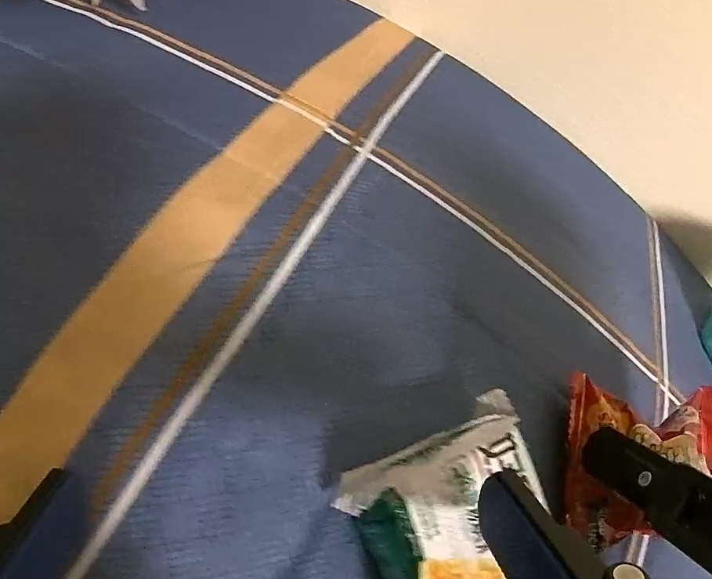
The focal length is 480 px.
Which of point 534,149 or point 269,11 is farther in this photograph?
point 534,149

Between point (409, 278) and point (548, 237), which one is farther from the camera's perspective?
point (548, 237)

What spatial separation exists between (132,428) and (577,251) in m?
0.225

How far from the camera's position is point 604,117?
0.956ft

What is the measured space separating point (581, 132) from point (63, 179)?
317 mm

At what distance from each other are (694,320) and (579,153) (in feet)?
0.463

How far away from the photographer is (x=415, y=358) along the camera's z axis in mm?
163

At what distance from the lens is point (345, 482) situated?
5.04 inches

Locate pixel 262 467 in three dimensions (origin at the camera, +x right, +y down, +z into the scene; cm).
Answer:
(-2.5, 4.9, 12.5)

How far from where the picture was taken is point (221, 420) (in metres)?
0.127

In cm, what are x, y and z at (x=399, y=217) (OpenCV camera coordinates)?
(1.8, -2.9, 19.2)

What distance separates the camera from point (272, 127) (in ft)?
0.629

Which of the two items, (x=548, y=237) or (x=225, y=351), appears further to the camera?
(x=548, y=237)

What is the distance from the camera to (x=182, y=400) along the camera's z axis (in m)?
0.125

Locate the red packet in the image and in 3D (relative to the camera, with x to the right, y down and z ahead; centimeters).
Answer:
[596,421], at (9.5, 4.7, 16.6)

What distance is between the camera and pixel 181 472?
11.5cm

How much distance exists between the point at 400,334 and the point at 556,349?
0.259 ft

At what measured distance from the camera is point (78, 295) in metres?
0.126
